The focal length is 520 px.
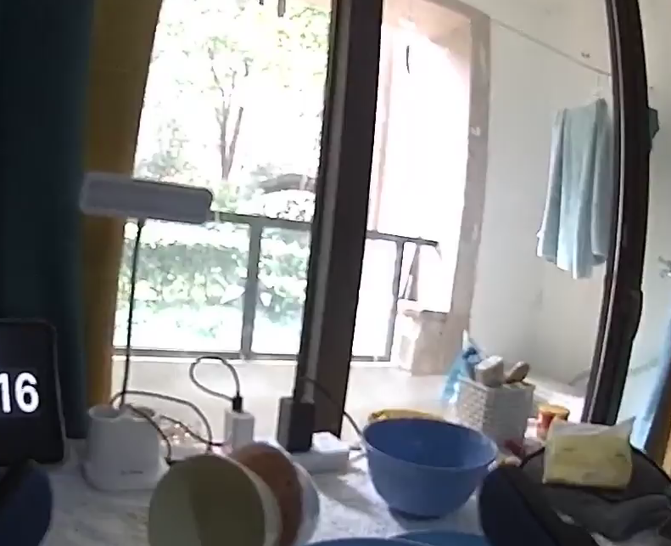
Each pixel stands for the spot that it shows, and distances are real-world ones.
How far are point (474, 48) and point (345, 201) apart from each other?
6.982 ft

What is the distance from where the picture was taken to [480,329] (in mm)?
2664

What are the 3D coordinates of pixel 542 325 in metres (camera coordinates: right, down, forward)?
(1.177, 0.272, 2.770)

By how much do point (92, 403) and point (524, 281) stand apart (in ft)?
8.270

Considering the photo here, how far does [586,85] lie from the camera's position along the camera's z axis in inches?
99.35

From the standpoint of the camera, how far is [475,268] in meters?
2.619

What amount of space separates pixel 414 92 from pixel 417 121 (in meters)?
0.146

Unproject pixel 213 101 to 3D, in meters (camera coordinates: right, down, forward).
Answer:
(-0.498, -0.736, 2.085)

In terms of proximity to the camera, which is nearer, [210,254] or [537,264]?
[210,254]

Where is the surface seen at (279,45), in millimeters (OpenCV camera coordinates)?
(-222, -1024, 2171)

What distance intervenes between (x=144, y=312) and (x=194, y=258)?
1.033ft

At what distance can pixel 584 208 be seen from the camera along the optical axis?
1890 mm

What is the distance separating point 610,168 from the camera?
1829 mm

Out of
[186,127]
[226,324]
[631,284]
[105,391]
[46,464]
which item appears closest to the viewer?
[46,464]

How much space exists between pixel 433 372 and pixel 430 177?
0.972m

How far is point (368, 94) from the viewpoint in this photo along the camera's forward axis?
0.832m

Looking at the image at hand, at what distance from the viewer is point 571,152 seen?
204.3 cm

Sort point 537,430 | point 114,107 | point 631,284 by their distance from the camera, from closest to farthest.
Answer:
point 114,107 → point 537,430 → point 631,284

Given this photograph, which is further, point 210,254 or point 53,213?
point 210,254

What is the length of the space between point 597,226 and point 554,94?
1.122m

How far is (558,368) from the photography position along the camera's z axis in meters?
2.621

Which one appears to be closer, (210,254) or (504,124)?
(210,254)

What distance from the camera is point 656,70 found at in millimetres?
1949
